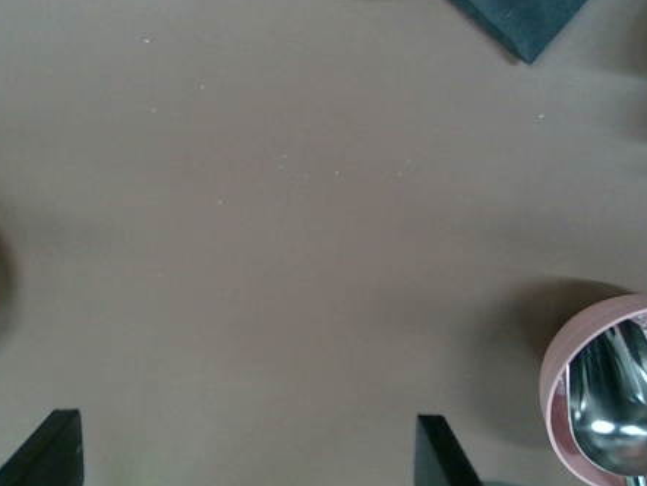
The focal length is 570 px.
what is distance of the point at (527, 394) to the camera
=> 63.1 cm
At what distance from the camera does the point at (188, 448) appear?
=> 65.0 cm
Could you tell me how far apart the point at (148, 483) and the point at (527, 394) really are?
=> 44.5 cm
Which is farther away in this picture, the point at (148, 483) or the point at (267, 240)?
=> the point at (148, 483)
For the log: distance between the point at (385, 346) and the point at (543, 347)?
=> 16.6 cm
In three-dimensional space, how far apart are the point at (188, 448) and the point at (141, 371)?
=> 11.0 cm
